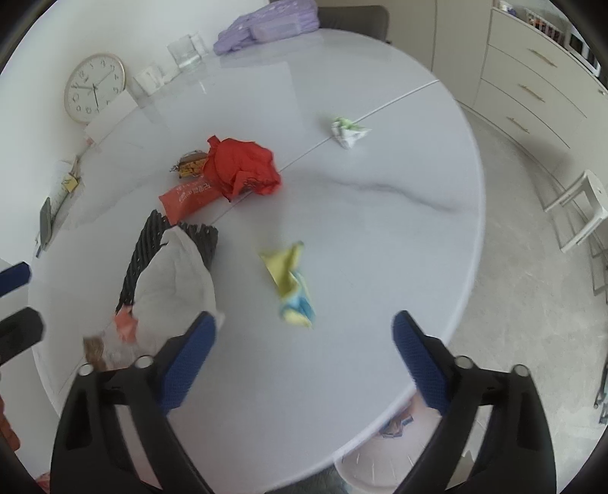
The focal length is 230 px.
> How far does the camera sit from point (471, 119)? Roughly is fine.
Estimated at 1.18 m.
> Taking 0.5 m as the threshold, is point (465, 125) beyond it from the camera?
no
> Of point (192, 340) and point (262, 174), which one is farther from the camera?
I think point (262, 174).
